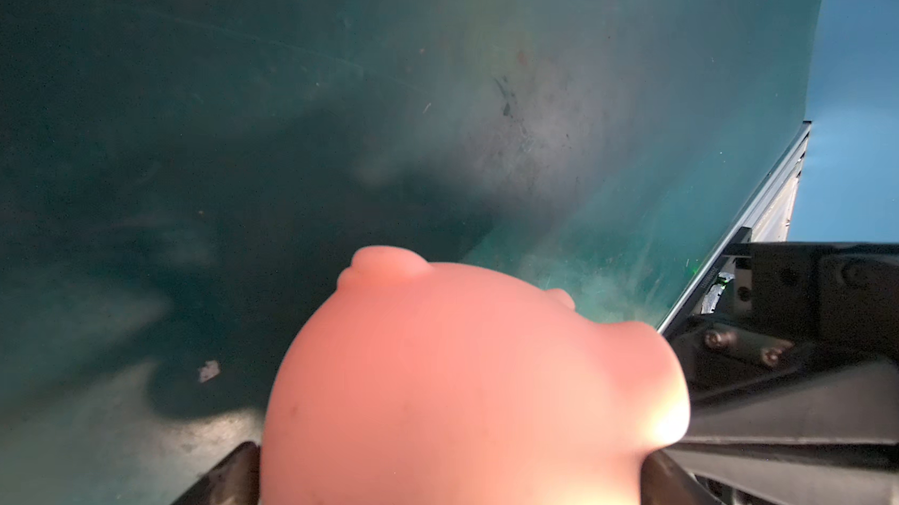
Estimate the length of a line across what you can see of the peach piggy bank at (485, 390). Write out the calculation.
Actual size ≈ 10.1 cm
Edge pixels: (273, 390), (686, 390)
Size in the image = 686 - 273 = 413 px
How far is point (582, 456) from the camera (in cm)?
7.8
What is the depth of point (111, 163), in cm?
8.8
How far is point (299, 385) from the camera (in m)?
0.083
